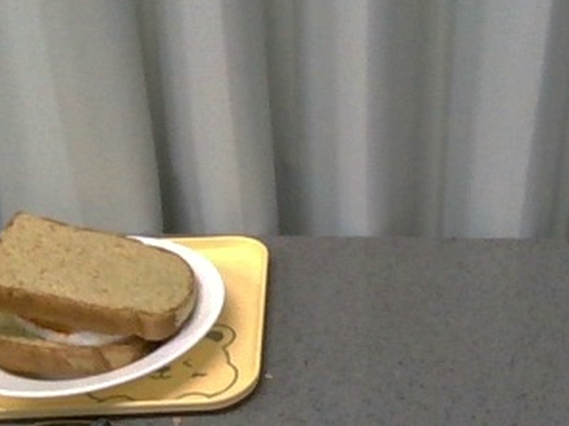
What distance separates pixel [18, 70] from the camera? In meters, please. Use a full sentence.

In camera coordinates, pixel [18, 70] has a depth of 0.677m.

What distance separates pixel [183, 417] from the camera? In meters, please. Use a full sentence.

In camera coordinates, pixel [183, 417] has a depth of 0.508m.

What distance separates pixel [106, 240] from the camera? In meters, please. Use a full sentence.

In camera coordinates, pixel [106, 240] has a depth of 0.552m.

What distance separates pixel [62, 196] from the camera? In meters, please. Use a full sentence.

In camera coordinates, pixel [62, 196] has a depth of 0.727m.

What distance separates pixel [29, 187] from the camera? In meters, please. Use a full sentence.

In camera coordinates, pixel [29, 187] has a depth of 0.737m.

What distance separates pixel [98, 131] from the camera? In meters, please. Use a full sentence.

In camera coordinates, pixel [98, 131] has a depth of 0.695m.

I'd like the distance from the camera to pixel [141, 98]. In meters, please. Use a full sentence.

Pixel [141, 98] appears at a camera distance of 0.705m.

